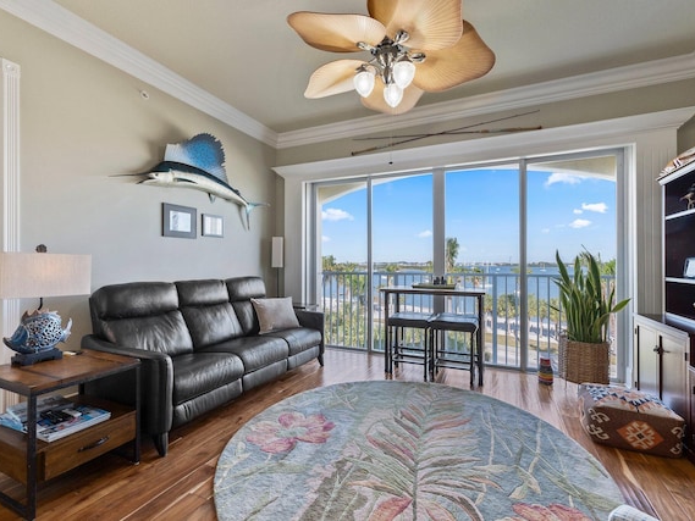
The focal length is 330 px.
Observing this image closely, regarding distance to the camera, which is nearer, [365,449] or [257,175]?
[365,449]

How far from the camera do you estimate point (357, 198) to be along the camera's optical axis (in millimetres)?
4521

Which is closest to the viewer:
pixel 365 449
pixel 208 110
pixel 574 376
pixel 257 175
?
pixel 365 449

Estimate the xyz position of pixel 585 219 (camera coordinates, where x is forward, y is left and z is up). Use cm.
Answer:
(334, -244, 42)

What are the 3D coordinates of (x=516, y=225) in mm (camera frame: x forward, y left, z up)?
(3605, -1854, 388)

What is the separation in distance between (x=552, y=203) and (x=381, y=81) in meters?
2.35

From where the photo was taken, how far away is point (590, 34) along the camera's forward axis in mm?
2522

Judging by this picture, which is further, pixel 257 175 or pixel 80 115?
pixel 257 175

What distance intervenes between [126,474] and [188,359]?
79cm

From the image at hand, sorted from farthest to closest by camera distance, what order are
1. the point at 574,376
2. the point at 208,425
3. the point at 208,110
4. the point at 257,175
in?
the point at 257,175
the point at 208,110
the point at 574,376
the point at 208,425

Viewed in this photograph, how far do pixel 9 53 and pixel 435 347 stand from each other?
4.07 meters

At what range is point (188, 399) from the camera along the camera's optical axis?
2.23m

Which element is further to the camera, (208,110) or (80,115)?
(208,110)

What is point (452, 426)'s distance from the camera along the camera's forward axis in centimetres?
231

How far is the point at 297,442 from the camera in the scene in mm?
2117

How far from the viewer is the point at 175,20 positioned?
2.48m

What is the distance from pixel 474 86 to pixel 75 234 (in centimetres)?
373

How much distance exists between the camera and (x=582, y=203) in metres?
3.36

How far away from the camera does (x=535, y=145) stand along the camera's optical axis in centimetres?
338

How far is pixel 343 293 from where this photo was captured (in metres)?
4.69

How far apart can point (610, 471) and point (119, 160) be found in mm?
4105

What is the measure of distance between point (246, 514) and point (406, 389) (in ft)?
5.79

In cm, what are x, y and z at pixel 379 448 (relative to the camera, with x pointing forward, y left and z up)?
(204, -20, -116)
